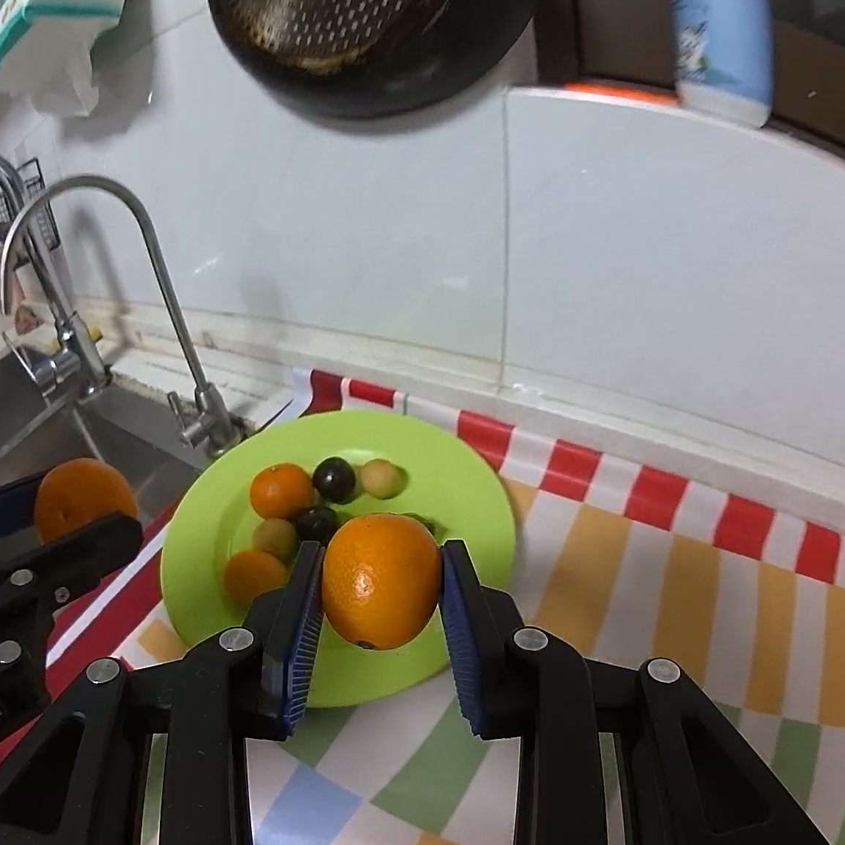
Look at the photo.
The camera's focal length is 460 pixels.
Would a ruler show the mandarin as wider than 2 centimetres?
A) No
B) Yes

B) Yes

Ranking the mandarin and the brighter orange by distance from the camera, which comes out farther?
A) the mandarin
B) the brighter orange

A) the mandarin

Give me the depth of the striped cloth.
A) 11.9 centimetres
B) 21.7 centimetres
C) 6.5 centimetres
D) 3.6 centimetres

B) 21.7 centimetres

